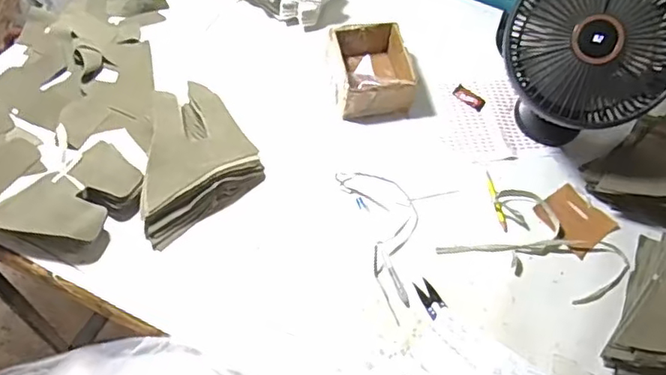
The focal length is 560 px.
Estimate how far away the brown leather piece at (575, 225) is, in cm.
70.6
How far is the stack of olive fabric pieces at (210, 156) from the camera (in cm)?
69.7
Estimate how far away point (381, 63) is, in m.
0.755
